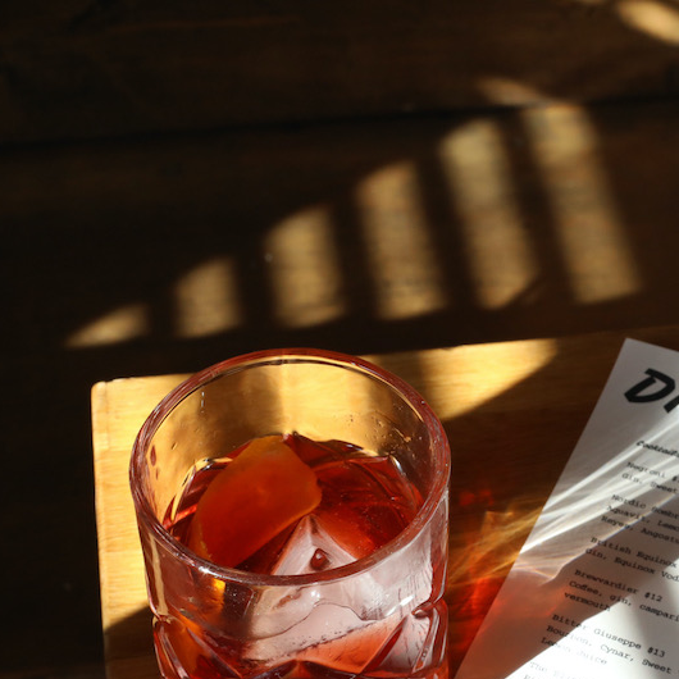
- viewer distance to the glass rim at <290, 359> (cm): 47.6
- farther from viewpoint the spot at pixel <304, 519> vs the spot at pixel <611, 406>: spot at pixel <611, 406>
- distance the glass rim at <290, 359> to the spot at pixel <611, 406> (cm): 12.1
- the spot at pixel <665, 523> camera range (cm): 53.9
